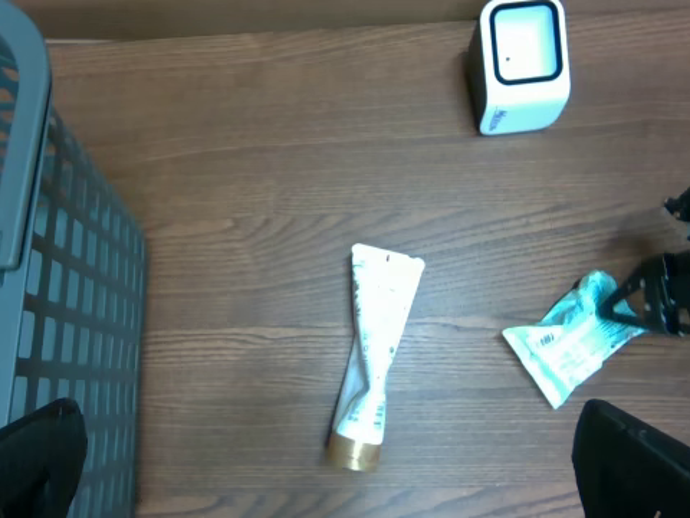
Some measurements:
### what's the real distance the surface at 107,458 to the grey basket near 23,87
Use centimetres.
around 28.0 centimetres

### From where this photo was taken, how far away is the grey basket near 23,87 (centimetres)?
around 24.5 centimetres

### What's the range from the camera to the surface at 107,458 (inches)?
around 14.3 inches

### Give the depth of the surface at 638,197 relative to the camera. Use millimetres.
around 531 millimetres

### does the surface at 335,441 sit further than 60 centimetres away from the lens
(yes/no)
no

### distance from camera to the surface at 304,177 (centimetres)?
around 53.6 centimetres

